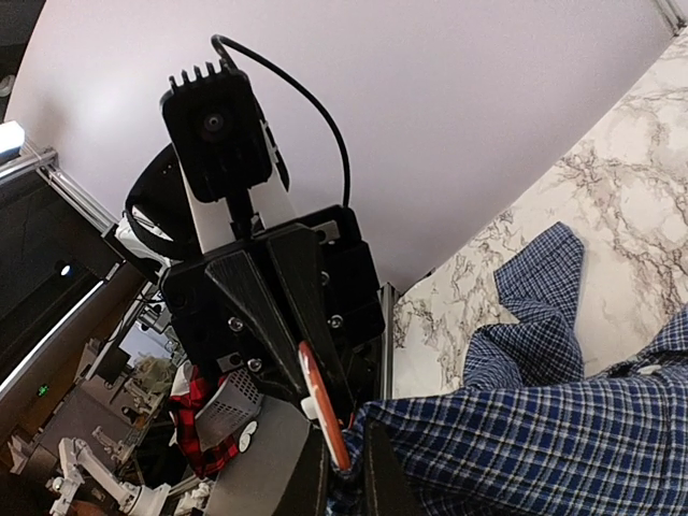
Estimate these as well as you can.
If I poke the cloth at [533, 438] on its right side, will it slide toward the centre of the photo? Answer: yes
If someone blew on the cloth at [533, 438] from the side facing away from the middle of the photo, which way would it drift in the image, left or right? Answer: left
